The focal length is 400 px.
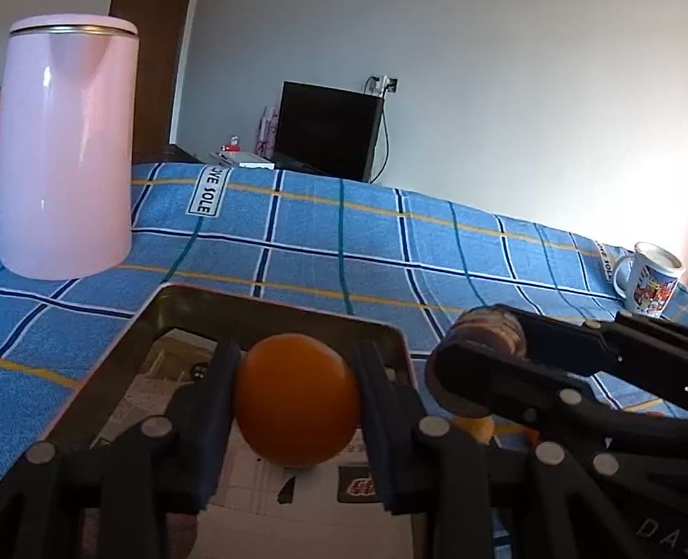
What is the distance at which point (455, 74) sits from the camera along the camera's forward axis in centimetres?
145.3

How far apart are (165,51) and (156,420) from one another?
15.081 feet

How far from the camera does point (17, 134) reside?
0.676ft

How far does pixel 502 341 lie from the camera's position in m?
0.13

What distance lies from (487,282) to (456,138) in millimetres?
1252

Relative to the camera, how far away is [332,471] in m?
0.18

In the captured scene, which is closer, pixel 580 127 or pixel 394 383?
pixel 394 383

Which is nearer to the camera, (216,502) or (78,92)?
(216,502)

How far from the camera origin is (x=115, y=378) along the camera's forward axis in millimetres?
169

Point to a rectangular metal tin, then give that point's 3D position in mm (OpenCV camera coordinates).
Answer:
(203,294), at (-85, 10, 229)

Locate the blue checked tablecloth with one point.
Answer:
[338,231]

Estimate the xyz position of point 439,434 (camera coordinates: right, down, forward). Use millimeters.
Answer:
(21, 34, 80)

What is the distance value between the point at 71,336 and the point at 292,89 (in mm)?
2092

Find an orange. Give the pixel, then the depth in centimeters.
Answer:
(297, 408), 9.6 centimeters

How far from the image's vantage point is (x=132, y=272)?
306 mm

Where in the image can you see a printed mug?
(650, 279)

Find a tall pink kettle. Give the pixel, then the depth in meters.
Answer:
[65,147], 0.231 meters

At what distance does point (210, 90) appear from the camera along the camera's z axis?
3.21m

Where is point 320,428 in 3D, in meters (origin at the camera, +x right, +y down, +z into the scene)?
(-0.005, 0.039, 0.097)

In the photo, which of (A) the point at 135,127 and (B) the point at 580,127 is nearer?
(B) the point at 580,127

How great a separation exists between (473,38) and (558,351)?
164.3 centimetres

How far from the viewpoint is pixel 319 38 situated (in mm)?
2019
